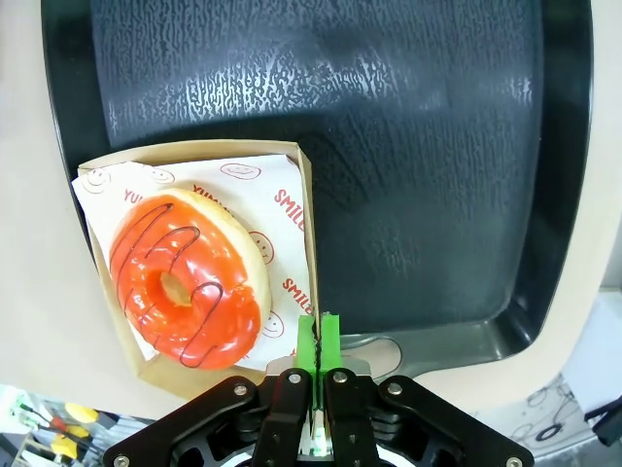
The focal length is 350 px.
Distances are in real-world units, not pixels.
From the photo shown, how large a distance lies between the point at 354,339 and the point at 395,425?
14.6cm

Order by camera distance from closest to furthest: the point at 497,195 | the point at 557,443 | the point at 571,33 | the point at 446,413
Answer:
the point at 446,413
the point at 571,33
the point at 497,195
the point at 557,443

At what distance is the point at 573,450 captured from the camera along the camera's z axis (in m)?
2.09

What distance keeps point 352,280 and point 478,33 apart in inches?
6.31

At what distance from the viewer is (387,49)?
0.15 meters

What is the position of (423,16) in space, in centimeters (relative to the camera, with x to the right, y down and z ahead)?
(5.3, -11.1, 14.3)

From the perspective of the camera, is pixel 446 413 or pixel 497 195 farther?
pixel 497 195

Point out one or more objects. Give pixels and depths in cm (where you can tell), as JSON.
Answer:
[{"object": "black tray", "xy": [436, 146], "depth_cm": 17.5}, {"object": "red donut", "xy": [189, 292]}]

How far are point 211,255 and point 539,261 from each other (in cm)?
19.5

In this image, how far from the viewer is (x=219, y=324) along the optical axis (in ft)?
0.48

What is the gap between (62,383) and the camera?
0.952 ft

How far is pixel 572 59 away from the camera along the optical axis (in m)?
0.13

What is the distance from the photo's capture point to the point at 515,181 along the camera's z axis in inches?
7.22

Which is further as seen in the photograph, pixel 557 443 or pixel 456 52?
pixel 557 443

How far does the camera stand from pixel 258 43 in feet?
0.50

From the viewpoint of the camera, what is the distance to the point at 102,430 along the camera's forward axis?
1.910 ft

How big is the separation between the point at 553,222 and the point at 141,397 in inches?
14.32

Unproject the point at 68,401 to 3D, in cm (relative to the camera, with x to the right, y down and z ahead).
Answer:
(-28.6, 18.4, 30.7)
